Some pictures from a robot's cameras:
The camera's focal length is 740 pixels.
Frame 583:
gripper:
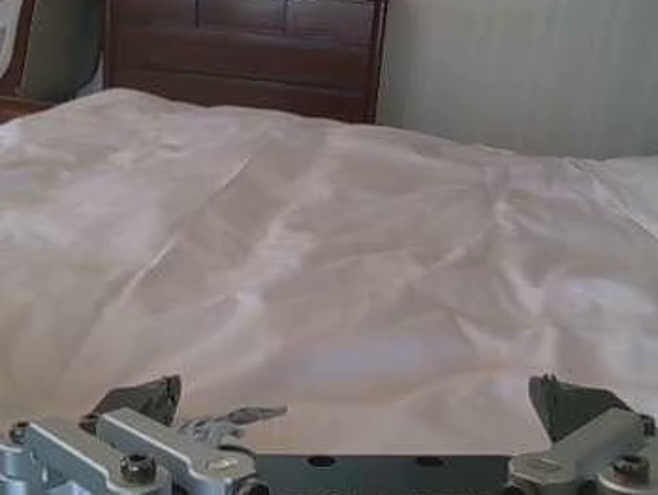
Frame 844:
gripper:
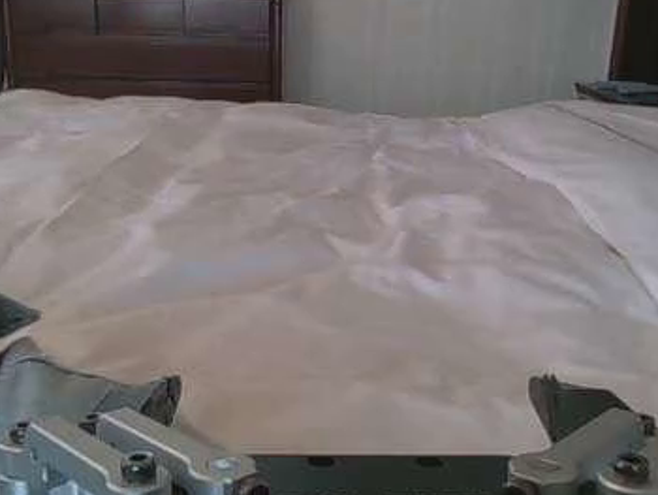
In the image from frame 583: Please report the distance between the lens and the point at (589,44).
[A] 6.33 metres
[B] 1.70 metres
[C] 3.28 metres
[C] 3.28 metres
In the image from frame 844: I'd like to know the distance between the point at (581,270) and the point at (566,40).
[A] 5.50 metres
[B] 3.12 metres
[B] 3.12 metres
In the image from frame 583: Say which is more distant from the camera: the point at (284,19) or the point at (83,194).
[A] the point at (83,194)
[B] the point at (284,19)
[B] the point at (284,19)
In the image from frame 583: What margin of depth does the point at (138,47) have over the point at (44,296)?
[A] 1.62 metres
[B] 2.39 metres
[B] 2.39 metres
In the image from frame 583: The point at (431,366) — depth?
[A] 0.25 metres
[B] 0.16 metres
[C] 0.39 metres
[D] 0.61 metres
[D] 0.61 metres
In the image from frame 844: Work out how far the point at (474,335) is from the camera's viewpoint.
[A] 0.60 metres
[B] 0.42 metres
[A] 0.60 metres
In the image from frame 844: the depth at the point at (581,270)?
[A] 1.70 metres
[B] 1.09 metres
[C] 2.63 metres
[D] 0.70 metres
[D] 0.70 metres
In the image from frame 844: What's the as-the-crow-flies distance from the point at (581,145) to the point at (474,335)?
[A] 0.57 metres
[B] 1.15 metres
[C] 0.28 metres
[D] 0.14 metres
[A] 0.57 metres
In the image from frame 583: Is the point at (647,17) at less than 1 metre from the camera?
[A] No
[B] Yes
[A] No
